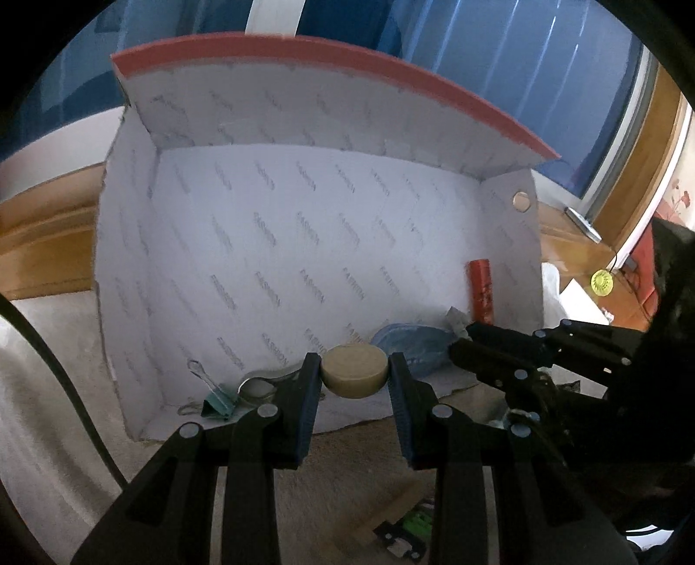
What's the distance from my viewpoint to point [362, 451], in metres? 0.135 m
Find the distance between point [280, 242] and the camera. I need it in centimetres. 14.9 cm
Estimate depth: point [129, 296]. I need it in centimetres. 9.8 cm
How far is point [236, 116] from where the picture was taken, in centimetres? 10.9 cm
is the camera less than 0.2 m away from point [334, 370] Yes
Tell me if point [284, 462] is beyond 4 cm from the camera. Yes
